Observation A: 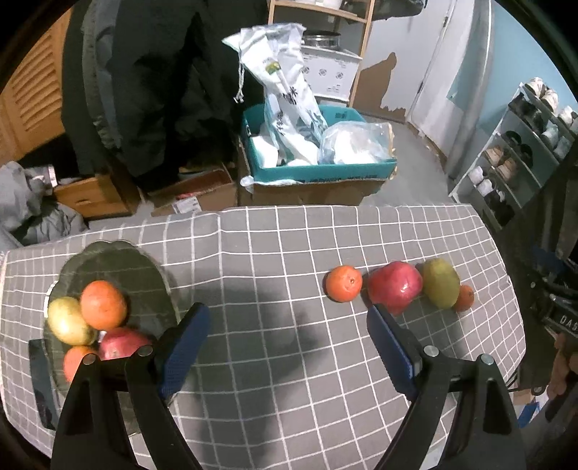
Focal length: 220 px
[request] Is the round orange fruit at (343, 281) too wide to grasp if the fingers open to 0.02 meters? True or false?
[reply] true
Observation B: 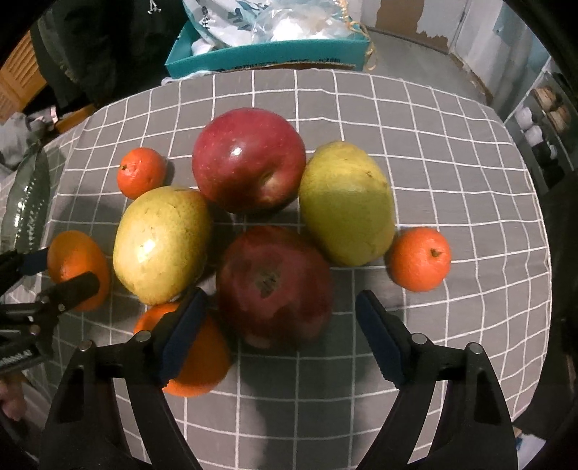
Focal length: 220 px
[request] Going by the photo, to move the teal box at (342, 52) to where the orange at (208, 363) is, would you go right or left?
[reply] left
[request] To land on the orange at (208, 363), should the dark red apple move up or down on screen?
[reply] down
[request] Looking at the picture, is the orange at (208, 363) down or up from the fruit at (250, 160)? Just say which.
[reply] down
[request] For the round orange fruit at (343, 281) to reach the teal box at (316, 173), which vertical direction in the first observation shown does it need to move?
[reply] up
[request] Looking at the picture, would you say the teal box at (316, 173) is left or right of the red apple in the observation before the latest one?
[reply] right
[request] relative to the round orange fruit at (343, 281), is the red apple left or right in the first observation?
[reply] left
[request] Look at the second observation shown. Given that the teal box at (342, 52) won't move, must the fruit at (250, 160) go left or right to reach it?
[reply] right
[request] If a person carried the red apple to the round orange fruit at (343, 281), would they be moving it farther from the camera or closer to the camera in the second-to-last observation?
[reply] farther
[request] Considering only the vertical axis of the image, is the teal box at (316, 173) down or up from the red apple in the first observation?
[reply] up
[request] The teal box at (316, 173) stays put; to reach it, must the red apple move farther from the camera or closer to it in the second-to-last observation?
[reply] farther
